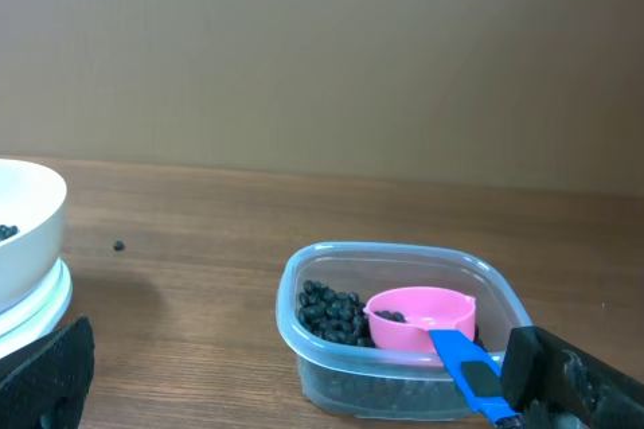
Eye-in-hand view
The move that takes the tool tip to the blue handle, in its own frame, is 82 mm right, 105 mm down and 101 mm forward.
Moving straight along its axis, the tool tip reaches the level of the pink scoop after 188 mm.
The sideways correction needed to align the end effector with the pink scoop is 98 mm right.
